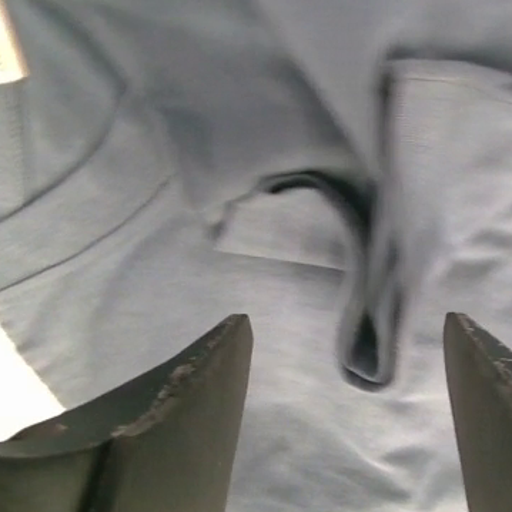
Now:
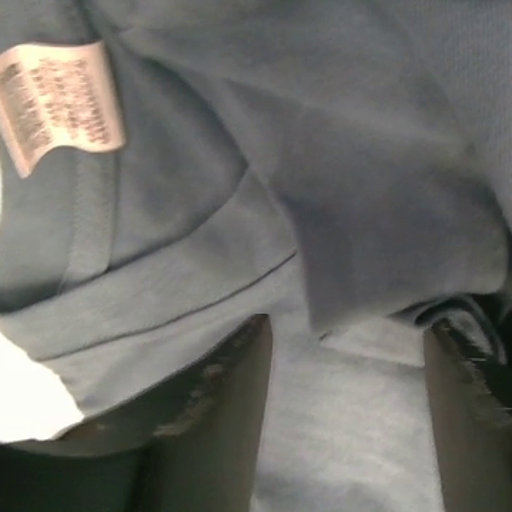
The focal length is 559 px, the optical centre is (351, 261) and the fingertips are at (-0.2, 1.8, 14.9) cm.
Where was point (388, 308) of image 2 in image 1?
[249, 186]
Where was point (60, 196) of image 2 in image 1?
out of view
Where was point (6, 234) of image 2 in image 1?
out of view
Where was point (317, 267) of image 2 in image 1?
[192, 167]
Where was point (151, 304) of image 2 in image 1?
[67, 233]
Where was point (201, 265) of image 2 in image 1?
[104, 188]
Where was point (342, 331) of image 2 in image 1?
[227, 230]
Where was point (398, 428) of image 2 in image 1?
[300, 334]
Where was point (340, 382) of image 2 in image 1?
[242, 292]
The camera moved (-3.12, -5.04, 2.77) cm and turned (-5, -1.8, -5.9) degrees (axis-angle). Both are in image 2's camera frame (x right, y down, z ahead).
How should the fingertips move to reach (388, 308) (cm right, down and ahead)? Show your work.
Same point in image 1: (249, 186)
Lens distortion: small
With the camera's turn undone = (249, 186) rotated by (5, 1.8, 5.9) degrees = (276, 127)
Shift in y = 127 - 308 = -181 px
Pixels from centre = 127 - 261 = -134 px
Depth = (focal length * move down - pixels from centre * move ahead) / shift = (559 * (-5.04) - (-134) * 2.77) / (-181) = (-2817.36 - (-371.18)) / (-181) = -2446.18 / (-181) = 13.5 cm
Right of the camera = (x - centre x) * depth / focal length = (388 - 351) * 13.5 / 559 = 0.9 cm
Down from the camera = (y - centre y) * depth / focal length = (308 - 261) * 13.5 / 559 = 1.1 cm
From the fingertips = (right, down, depth) - fingertips = (0.9, 1.1, 13.5) - (-0.2, 1.8, 14.9) = (1.1, -0.7, -1.4) cm
Between the fingers? maybe
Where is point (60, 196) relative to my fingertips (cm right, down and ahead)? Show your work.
Same point in image 1: out of view, so can't triangulate
Depth ~ 14.6 cm
Right of the camera = (x - centre x) * depth / focal length = (60 - 351) * 14.6 / 559 = -7.6 cm
Down from the camera = (y - centre y) * depth / focal length = (196 - 261) * 14.6 / 559 = -1.7 cm
From the fingertips = (right, down, depth) - fingertips = (-7.6, -1.7, 14.6) - (-0.2, 1.8, 14.9) = (-7.4, -3.5, -0.3) cm
Between the fingers? no
